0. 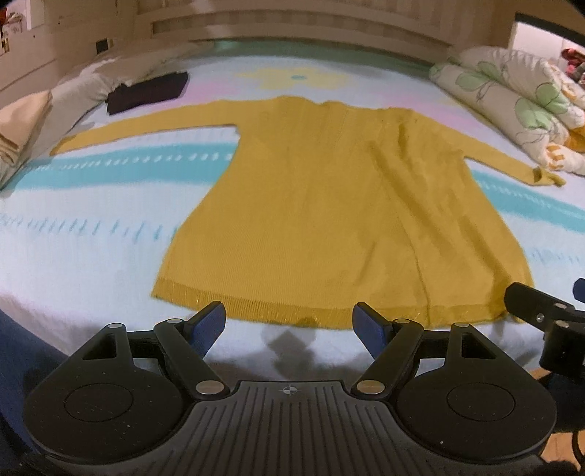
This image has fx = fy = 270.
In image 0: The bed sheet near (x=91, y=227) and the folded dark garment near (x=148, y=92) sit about 48.1 cm from each other.
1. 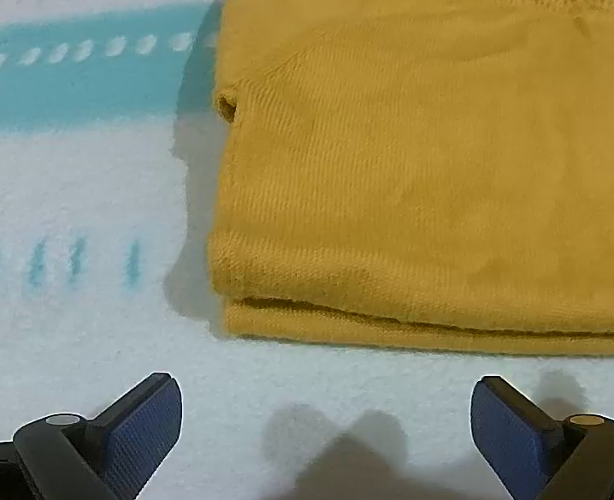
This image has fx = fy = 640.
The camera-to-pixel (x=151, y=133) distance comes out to 25.8 cm.
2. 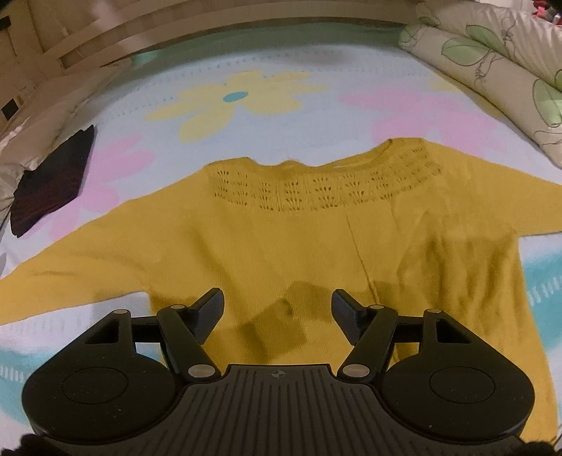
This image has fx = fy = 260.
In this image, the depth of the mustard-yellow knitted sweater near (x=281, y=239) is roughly 24.1 cm.
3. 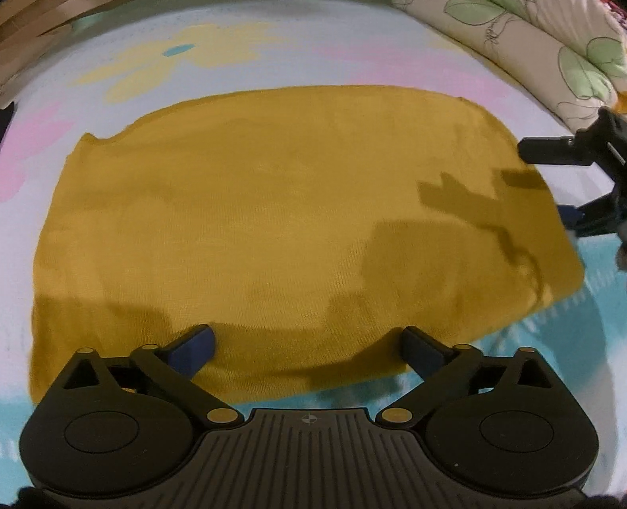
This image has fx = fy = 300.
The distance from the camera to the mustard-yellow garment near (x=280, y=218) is 17.3 cm.
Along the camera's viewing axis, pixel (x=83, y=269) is 14.2 cm out.
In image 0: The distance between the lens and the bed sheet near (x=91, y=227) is 23.1 cm.
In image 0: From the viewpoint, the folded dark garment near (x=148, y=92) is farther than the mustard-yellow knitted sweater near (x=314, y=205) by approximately 25.8 cm.
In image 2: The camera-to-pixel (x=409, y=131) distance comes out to 33.2 cm.
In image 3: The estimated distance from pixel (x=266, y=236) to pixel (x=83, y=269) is 12.0 cm.
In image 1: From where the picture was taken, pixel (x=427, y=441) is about 17.0 cm away.
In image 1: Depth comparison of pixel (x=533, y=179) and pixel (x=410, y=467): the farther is pixel (x=533, y=179).
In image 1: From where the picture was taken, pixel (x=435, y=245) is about 18.8 cm away.
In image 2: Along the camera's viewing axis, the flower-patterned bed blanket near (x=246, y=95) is 43.5 cm out.
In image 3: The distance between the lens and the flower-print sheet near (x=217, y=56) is 30.5 cm.
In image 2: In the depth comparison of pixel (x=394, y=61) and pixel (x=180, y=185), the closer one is pixel (x=180, y=185).
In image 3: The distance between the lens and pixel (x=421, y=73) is 31.8 cm.
